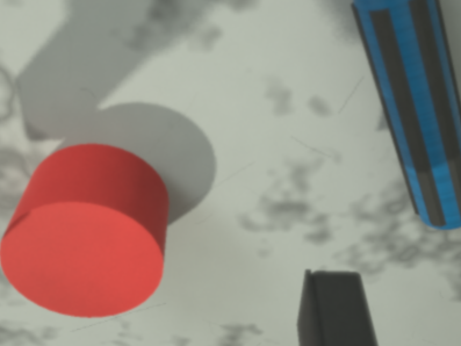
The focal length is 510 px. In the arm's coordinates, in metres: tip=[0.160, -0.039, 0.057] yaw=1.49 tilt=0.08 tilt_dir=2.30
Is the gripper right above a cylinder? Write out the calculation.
Cylinder: at (88, 232)
Going straight down, the gripper lands at: (128, 233)
Offset right in the picture ≈ -0.009 m
Offset up in the picture ≈ 0.000 m
Picture right, in the arm's axes = (cos(yaw), sin(yaw)) = (cos(1.49), sin(1.49)) = (0.081, 0.997)
Picture up, in the arm's axes = (-sin(yaw), cos(yaw)) = (-0.997, 0.081)
Move = offset right × picture right + offset up × picture up = -0.009 × (0.081, 0.997) + 0.000 × (-0.997, 0.081) = (-0.001, -0.009) m
Target = tip + move = (0.160, -0.039) + (-0.001, -0.009) = (0.159, -0.048) m
Length of the move = √((-0.001)² + (-0.009)²) = 0.009 m
Lined up (within 0.02 m)? 0.009 < 0.02, so yes
